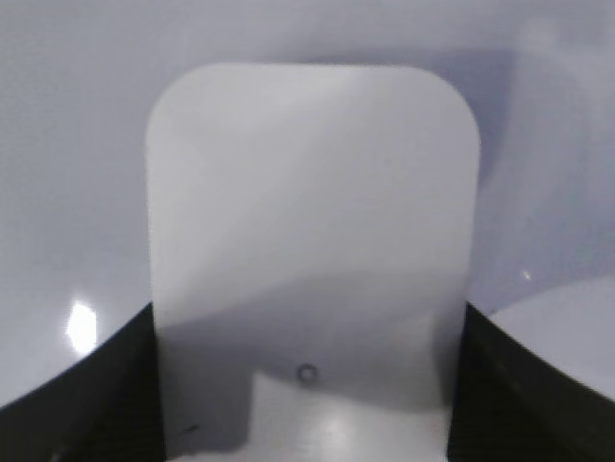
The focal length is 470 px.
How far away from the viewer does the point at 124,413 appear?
0.077 metres

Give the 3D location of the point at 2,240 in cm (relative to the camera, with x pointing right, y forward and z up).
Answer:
(-8.3, 12.8, -0.7)

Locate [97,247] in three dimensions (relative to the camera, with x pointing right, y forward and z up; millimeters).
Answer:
(-58, 130, -9)

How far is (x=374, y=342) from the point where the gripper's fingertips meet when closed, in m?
0.032

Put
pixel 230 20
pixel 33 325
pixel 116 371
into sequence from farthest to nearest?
1. pixel 33 325
2. pixel 230 20
3. pixel 116 371

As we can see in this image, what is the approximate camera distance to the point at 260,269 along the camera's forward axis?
9.0 cm

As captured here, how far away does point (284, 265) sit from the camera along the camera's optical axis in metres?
0.090

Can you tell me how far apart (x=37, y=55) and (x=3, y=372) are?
0.089m

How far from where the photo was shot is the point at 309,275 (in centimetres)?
9.0

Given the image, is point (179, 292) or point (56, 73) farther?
point (56, 73)

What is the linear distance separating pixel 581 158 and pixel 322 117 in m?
0.079

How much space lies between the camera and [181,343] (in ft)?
0.301

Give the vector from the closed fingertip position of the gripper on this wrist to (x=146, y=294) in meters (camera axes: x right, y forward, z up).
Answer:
(-0.045, 0.013, 0.003)

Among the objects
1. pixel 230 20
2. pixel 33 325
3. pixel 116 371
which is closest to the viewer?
pixel 116 371

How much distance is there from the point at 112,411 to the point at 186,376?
2.2 centimetres

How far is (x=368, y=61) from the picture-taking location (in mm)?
115

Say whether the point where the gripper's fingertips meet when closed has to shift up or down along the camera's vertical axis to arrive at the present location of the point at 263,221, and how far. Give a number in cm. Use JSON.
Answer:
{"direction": "up", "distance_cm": 2.4}

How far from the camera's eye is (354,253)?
89 mm

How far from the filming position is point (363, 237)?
8.8 centimetres

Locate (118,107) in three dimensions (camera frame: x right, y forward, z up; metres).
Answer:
(-0.048, 0.119, 0.026)

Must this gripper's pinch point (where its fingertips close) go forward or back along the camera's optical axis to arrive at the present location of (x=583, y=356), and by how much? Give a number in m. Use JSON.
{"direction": "forward", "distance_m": 0.021}

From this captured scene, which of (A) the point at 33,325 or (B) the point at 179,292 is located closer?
(B) the point at 179,292

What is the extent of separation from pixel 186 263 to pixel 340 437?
0.156 feet

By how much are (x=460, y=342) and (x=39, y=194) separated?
0.360 feet

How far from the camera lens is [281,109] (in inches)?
3.31

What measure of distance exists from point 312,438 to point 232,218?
0.159ft
